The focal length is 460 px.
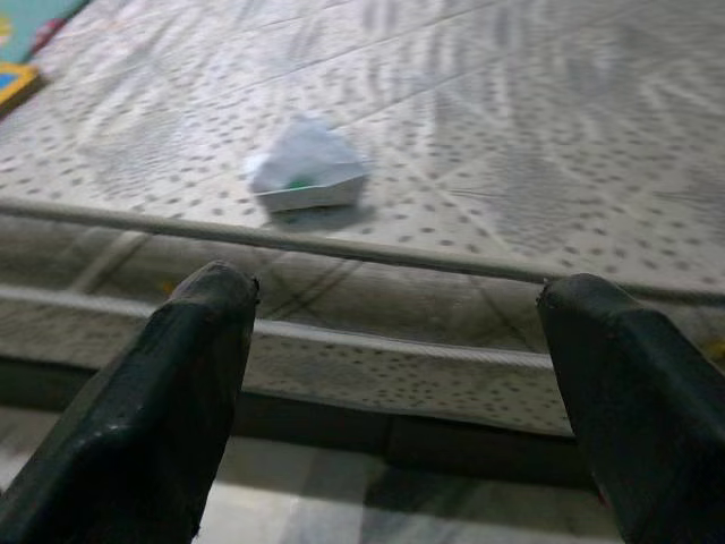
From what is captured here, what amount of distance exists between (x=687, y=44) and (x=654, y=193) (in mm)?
279

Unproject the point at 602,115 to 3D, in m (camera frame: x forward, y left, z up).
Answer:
(0.420, -0.223, 0.144)

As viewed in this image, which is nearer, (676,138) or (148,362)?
(148,362)

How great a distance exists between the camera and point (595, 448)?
0.262ft

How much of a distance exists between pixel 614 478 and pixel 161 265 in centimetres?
32.2

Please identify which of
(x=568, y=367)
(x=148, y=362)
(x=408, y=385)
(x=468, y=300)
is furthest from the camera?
(x=408, y=385)

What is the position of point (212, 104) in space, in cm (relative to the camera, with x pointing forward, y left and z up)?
(42.0, 13.6, 15.3)

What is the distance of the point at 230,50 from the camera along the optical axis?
0.48 meters

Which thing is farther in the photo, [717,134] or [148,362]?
[717,134]

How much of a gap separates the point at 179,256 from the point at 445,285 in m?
0.19

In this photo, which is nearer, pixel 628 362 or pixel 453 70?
pixel 628 362

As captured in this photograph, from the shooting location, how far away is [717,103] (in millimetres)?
439

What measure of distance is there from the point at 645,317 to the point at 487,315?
252 mm

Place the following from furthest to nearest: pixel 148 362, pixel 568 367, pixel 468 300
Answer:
pixel 468 300, pixel 568 367, pixel 148 362

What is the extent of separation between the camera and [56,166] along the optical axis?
0.37 metres

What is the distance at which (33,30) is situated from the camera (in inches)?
19.34

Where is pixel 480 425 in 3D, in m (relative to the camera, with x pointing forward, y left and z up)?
(0.456, -0.120, -0.154)

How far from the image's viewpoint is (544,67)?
0.47 meters

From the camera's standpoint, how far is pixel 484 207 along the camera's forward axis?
1.129ft

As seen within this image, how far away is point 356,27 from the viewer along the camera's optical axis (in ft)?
1.69

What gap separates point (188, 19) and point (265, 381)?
417 mm

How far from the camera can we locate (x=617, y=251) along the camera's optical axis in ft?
1.06

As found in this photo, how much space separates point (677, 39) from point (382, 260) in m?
0.47
